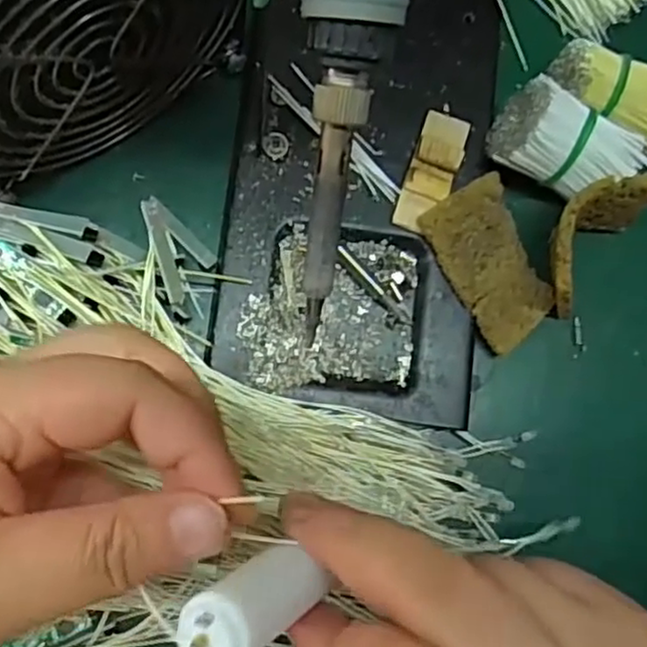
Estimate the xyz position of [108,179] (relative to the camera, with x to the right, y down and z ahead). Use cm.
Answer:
(-8.6, -5.7, 27.3)

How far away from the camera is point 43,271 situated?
9.27 inches

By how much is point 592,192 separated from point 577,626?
6.31 inches

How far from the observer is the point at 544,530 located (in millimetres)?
265

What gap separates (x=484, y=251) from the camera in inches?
10.88

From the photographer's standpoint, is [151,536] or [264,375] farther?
[264,375]

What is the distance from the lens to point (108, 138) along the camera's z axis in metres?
0.27

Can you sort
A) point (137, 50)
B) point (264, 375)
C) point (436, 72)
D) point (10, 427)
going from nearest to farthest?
1. point (10, 427)
2. point (137, 50)
3. point (264, 375)
4. point (436, 72)

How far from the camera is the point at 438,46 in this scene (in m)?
0.29

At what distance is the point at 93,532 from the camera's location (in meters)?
0.15

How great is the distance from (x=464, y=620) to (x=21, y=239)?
0.19m

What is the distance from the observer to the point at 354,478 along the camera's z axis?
0.840 ft

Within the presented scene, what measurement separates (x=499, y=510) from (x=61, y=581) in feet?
0.58

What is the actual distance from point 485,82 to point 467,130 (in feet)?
0.09

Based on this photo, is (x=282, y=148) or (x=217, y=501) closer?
(x=217, y=501)

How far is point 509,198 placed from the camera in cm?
29.9

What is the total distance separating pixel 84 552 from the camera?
0.15 meters

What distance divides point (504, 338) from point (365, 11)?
162mm

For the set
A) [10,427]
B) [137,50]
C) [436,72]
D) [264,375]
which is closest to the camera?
[10,427]

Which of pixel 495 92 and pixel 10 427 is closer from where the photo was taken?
pixel 10 427

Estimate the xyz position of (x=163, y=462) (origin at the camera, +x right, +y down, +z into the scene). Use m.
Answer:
(-0.037, 0.032, 0.160)

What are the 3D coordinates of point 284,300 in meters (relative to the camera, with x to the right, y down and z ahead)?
(-0.015, -0.009, 0.266)

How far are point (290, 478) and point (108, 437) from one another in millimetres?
107
